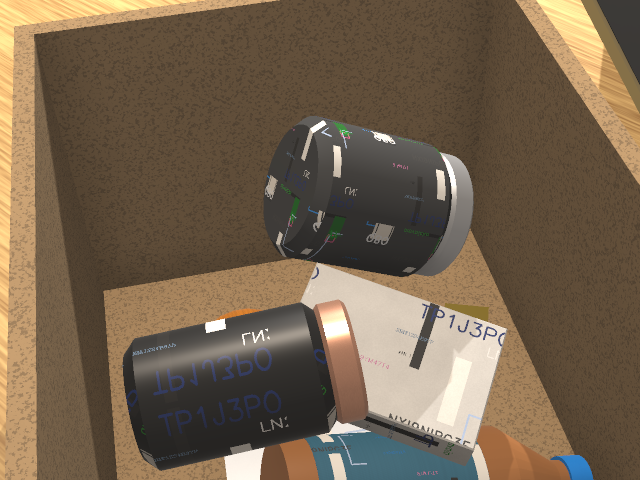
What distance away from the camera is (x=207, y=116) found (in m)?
0.640

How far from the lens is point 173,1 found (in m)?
1.016

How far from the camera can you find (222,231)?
711 millimetres

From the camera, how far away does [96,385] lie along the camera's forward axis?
58.8 cm

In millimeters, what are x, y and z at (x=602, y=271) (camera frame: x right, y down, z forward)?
(148, 17, 525)

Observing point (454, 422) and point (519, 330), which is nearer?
point (454, 422)

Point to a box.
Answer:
(416, 363)

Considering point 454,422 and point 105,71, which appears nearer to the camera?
point 454,422

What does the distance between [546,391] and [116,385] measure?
282 millimetres

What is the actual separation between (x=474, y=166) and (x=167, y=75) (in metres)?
0.235

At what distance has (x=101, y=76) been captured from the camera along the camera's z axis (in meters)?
0.604

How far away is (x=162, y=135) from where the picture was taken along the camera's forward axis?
64.3cm

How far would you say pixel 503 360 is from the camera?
66.9cm

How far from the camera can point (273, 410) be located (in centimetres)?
45.2

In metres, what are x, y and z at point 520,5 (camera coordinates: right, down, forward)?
(0.116, -0.136, 0.580)

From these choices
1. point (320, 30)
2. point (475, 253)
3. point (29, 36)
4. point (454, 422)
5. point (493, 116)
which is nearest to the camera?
point (454, 422)

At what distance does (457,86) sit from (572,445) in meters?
0.242

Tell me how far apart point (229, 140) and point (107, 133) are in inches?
3.10
